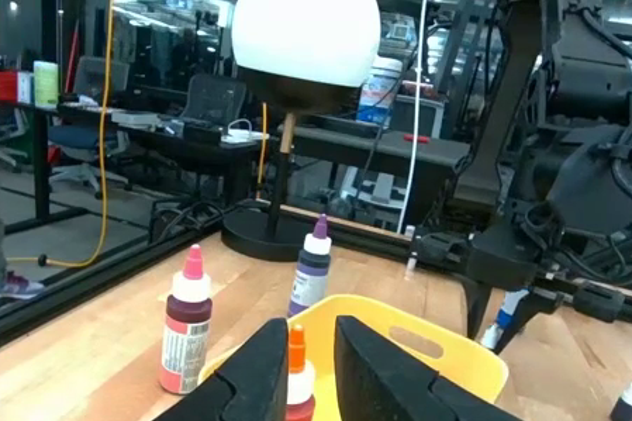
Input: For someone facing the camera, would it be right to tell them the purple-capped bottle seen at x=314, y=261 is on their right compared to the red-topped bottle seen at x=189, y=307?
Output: No.
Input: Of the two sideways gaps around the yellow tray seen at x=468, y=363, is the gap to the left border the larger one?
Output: Yes.
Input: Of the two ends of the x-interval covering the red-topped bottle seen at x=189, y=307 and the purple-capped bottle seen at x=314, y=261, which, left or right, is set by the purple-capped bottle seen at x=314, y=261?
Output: Right.
